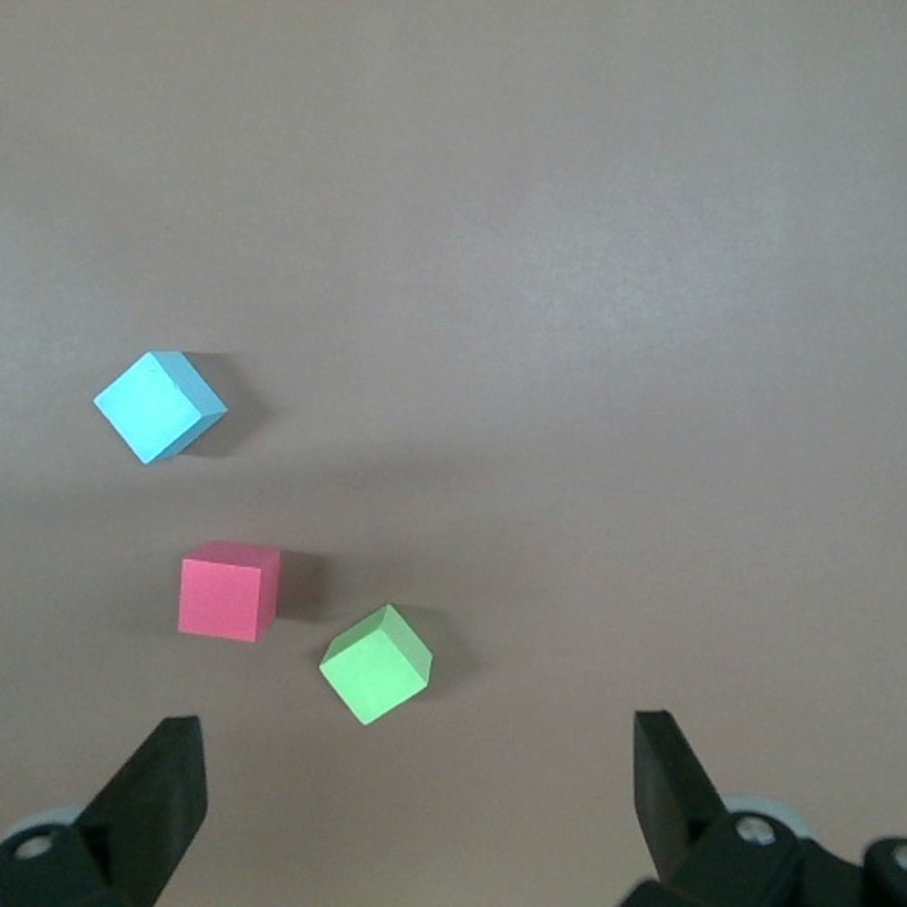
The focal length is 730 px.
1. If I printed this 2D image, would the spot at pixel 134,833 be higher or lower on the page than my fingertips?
Lower.
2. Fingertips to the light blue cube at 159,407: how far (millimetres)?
436
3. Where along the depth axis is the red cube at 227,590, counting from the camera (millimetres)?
555
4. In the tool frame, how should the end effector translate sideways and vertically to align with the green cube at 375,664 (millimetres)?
57 to the left / 142 down
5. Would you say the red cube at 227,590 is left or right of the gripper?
left
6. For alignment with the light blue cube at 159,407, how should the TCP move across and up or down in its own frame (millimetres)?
211 to the left / 53 up
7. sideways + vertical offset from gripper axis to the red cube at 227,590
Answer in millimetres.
169 to the left / 87 down
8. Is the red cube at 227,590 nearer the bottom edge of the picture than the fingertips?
Nope.
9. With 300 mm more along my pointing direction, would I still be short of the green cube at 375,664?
Yep.
